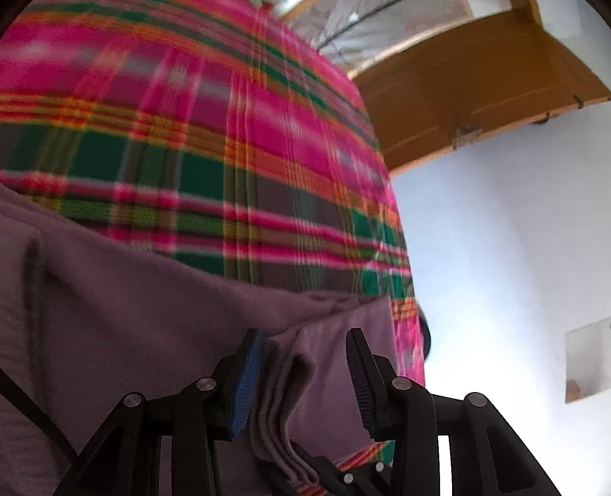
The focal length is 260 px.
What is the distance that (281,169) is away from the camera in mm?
232

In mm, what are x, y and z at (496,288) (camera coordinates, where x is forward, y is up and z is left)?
(1076, -195, -1018)

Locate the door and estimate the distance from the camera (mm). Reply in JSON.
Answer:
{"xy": [476, 95], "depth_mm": 948}

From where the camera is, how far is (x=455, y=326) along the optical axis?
1.211 metres

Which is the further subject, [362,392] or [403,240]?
[403,240]

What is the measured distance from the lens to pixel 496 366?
1.008m

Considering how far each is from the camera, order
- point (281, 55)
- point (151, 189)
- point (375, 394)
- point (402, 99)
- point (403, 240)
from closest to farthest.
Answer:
1. point (375, 394)
2. point (151, 189)
3. point (281, 55)
4. point (403, 240)
5. point (402, 99)

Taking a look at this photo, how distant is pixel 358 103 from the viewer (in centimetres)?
48.9

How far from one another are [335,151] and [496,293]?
1.285m

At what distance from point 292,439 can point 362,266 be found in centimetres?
19.9

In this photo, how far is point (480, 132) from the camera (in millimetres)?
923

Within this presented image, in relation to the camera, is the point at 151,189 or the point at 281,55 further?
the point at 281,55

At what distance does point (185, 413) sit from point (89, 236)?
0.305 feet

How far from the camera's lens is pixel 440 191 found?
1312 mm

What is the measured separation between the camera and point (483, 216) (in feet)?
3.760

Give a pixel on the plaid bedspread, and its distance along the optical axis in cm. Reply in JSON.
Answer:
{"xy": [210, 157], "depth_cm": 17.7}

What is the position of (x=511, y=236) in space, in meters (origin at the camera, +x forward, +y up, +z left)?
(1.035, 0.087, -1.087)

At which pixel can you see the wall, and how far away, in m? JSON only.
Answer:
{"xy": [518, 253], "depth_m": 1.005}

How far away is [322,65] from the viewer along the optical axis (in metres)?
0.426

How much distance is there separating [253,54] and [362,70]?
1856mm
